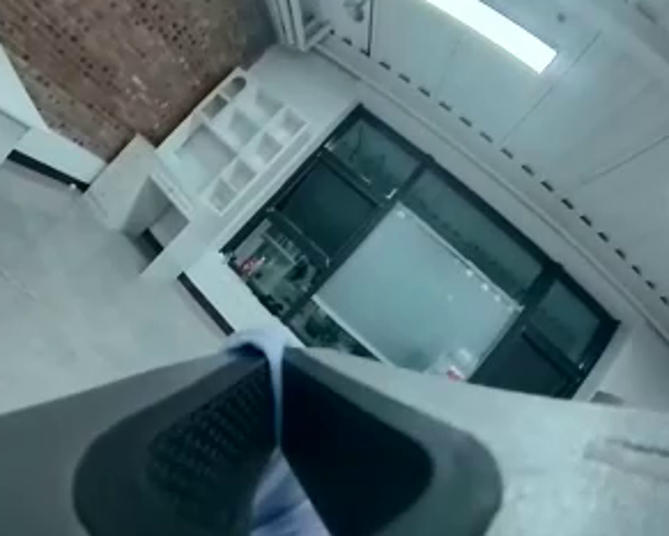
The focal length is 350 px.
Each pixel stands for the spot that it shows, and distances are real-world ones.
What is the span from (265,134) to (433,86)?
5.180 ft

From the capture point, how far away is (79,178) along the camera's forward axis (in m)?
2.378

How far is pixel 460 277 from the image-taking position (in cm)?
338.6

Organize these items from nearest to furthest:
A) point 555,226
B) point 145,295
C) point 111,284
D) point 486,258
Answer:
point 111,284 < point 145,295 < point 555,226 < point 486,258

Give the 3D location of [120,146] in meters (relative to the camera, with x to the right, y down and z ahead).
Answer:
(-1.876, -1.016, 2.547)

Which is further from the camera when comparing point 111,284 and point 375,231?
point 375,231

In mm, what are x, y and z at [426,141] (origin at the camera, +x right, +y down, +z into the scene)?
(921, -1182, 3217)

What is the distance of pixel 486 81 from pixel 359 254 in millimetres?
1867

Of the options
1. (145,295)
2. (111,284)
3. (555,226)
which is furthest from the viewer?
(555,226)

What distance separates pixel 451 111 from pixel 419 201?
3.038 feet

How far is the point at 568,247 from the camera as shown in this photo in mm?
3007

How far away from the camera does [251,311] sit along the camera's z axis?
303.2 centimetres

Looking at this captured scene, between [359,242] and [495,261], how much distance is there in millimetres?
1362

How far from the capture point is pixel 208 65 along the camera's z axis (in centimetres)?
265.0

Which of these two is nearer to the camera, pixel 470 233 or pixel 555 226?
pixel 555 226

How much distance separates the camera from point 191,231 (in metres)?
2.522

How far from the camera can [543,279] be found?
3368 millimetres

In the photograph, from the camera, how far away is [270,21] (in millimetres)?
2831

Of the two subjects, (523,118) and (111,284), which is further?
(523,118)

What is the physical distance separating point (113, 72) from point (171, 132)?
3.382 ft

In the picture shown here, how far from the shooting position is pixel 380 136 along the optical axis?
11.447 ft

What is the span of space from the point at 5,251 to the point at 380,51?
3.283m

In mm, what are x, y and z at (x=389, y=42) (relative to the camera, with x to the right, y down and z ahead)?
(556, -1923, 2639)
